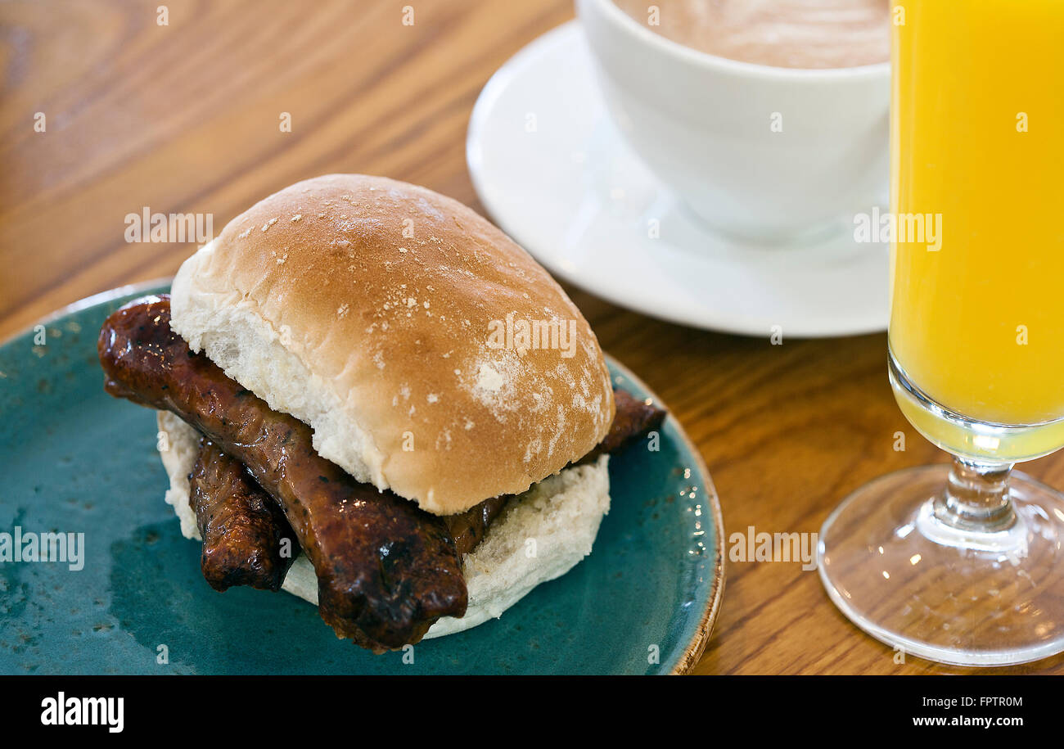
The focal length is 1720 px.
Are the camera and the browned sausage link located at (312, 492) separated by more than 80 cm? No
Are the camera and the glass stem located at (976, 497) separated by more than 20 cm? Yes
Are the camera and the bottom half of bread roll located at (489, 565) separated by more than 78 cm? No
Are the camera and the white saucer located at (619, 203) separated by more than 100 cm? No
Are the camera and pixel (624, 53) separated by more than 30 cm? Yes
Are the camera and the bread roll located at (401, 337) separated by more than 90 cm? No
